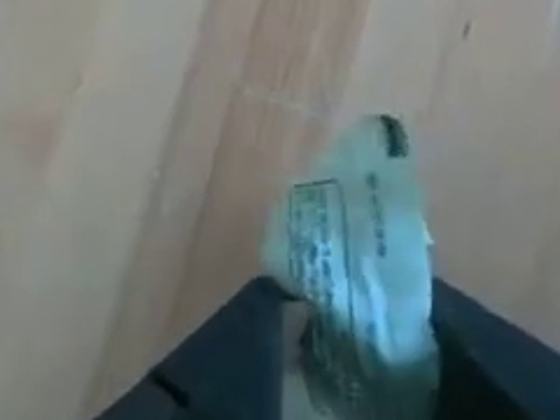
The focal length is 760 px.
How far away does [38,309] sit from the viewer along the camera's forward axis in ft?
0.378

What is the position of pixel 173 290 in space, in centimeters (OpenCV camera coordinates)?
(-1.5, 1.2, 11.2)

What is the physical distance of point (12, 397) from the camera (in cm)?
11.3

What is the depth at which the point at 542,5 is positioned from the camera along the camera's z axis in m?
0.111

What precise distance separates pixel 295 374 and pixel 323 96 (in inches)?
1.63

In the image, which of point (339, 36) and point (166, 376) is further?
point (339, 36)

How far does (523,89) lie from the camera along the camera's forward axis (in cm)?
10.9

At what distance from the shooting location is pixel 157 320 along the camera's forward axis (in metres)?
0.112

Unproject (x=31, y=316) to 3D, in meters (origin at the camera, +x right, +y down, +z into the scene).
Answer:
(-0.037, 0.016, 0.115)

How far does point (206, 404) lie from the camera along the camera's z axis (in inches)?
2.69

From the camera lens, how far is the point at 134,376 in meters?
0.111

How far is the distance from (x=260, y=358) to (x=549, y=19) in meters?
0.067

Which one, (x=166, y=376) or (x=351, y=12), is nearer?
(x=166, y=376)

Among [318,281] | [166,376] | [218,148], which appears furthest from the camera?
[218,148]

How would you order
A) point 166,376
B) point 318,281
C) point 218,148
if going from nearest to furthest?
point 166,376, point 318,281, point 218,148

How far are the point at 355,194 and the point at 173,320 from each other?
1.36 inches

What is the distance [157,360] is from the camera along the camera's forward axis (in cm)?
11.1

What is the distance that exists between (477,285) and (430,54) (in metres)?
0.035

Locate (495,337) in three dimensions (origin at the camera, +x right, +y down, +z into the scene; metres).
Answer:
(0.025, 0.014, 0.087)

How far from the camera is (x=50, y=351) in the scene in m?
0.114

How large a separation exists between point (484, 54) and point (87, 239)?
0.065 metres

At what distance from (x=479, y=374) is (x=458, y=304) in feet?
0.052
